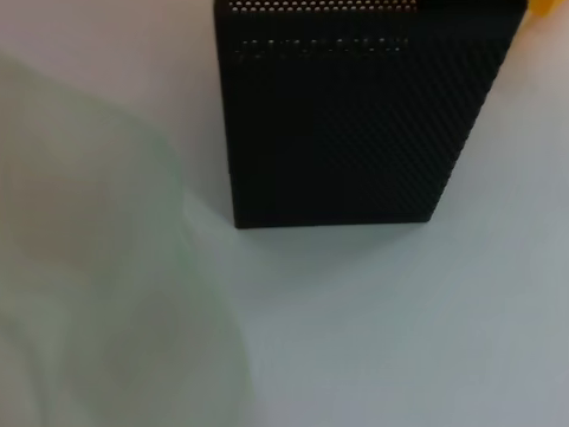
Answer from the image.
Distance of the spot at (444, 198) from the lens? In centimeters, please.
Approx. 27.1 centimeters.
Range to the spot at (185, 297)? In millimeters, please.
Approx. 238 millimeters.
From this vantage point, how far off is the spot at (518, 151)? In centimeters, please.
Approx. 28.2 centimeters.
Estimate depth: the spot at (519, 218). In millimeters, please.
Approx. 269 millimeters.
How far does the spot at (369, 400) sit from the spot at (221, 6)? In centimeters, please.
Approx. 13.6 centimeters.
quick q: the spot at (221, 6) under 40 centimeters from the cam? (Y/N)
Y.
